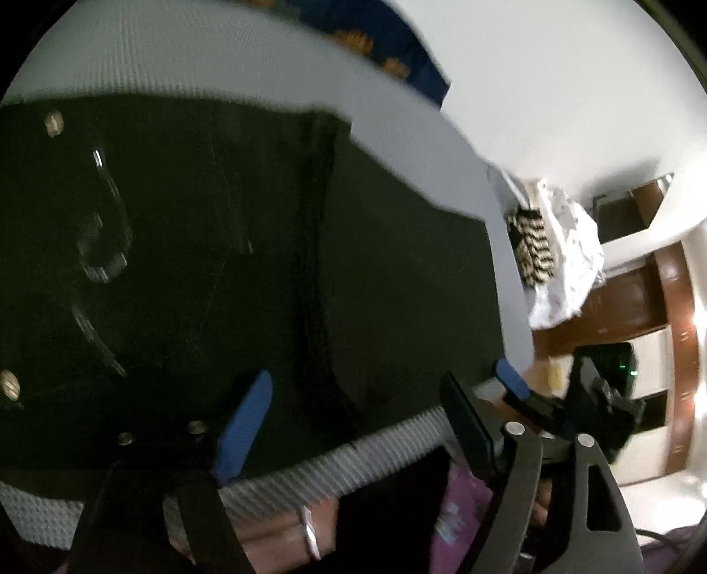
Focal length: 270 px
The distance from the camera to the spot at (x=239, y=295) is 5 inches.
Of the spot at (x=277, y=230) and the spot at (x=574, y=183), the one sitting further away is the spot at (x=574, y=183).
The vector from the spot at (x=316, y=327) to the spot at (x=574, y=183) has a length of 53 inches.
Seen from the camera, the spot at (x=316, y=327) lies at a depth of 6 inches.
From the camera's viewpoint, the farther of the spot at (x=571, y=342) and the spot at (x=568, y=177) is the spot at (x=571, y=342).
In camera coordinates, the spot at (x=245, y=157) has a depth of 5 inches.
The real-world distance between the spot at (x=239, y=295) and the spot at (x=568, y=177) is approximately 51 inches.
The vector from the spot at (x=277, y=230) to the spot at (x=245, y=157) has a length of 2 inches.
